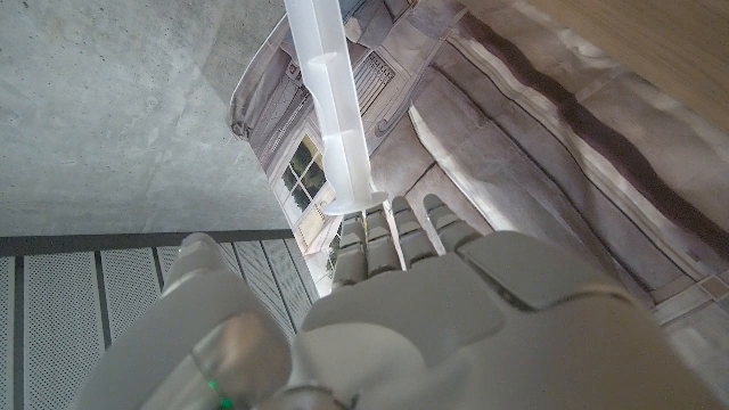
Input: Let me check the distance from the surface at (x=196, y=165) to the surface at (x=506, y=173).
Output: Approximately 1.220 m.
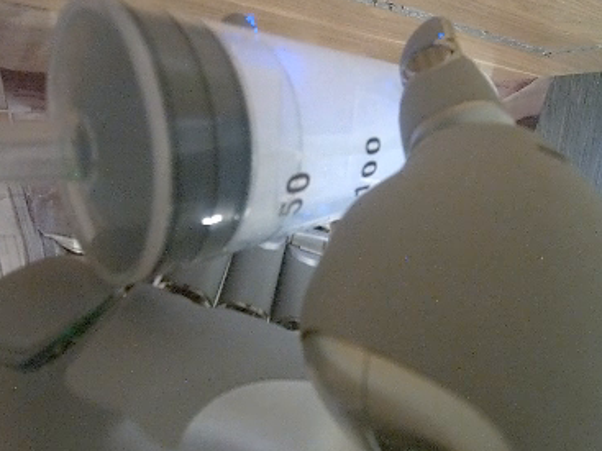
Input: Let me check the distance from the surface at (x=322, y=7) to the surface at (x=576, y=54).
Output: Approximately 0.456 m.
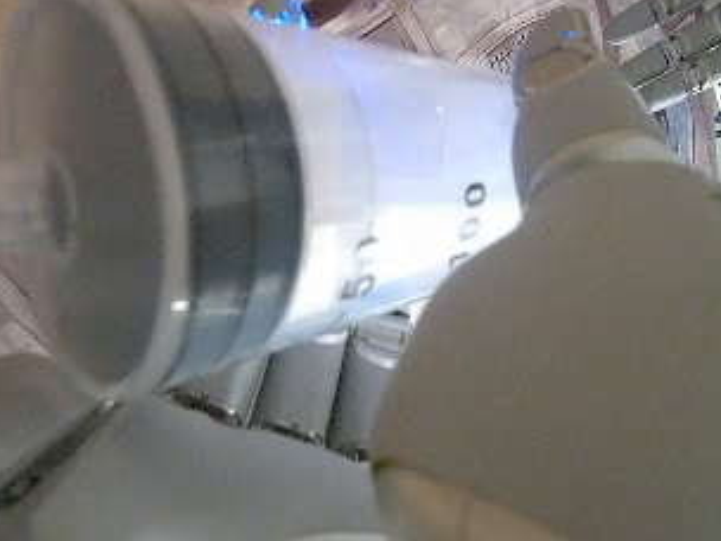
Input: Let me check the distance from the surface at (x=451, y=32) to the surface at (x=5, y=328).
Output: Approximately 0.660 m.
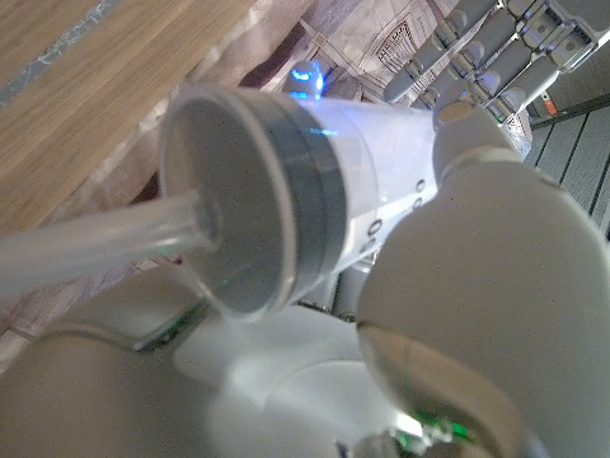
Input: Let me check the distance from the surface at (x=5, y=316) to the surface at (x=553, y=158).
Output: Approximately 2.344 m.
